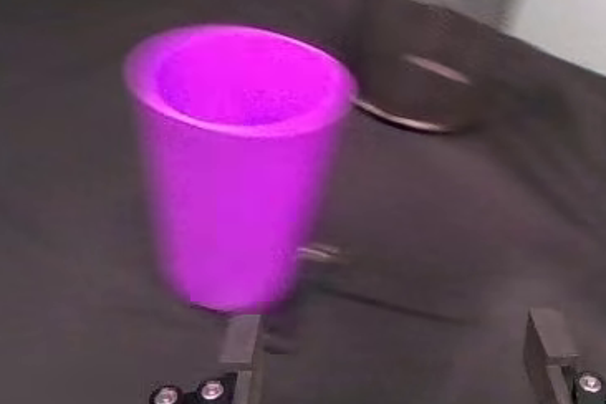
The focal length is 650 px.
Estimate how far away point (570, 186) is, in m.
0.323
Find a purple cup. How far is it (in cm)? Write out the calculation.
Pixel: (240, 106)
Endpoints: (173, 286), (256, 29)
Apparent span = √((256 - 173)² + (286 - 29)²) = 270 px
Actual span ≈ 9.4 cm
Distance from the camera = focal length × actual span / apparent span = 650 × 9.4 / 270 = 22.6 cm
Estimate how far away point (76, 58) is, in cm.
35.1
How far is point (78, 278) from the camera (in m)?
0.229
